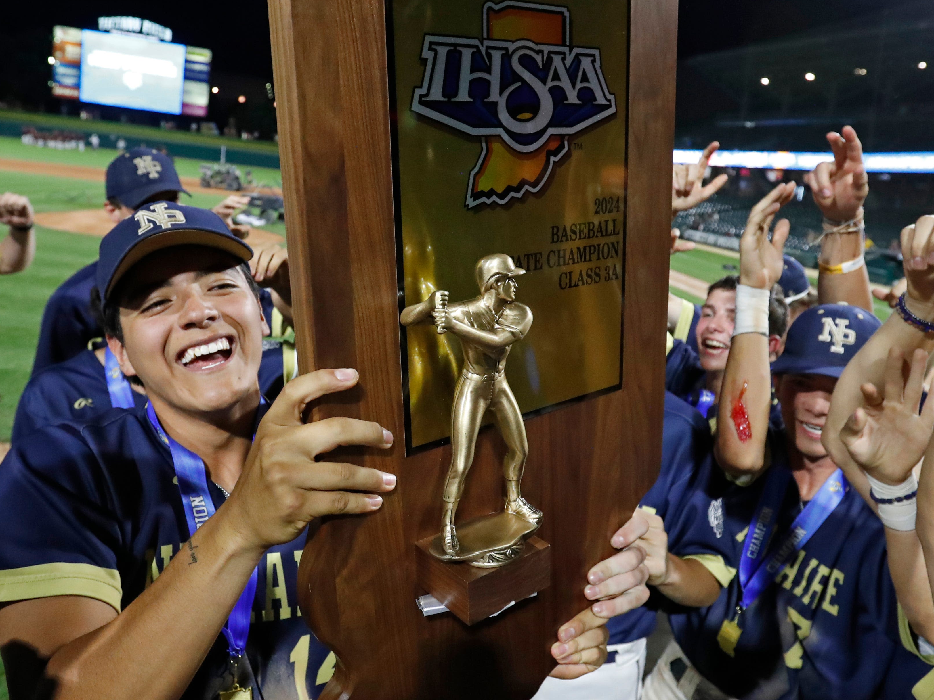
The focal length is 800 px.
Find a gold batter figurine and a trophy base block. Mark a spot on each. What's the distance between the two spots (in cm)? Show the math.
Gold batter figurine: pixel (471, 406), depth ≈ 61.6 cm
Trophy base block: pixel (483, 580), depth ≈ 60.7 cm
Gap in the image plane ≈ 13.1 cm
Depth gap = 61.6 - 60.7 = 0.9 cm
Total distance = √(gap in the image plane² + depth gap²) = √(13.1² + 0.9²) = 13.1 cm
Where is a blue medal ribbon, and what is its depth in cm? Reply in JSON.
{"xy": [197, 520], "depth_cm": 79.4}
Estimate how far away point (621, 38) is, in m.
0.701
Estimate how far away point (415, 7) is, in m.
0.592
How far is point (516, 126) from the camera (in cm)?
64.1
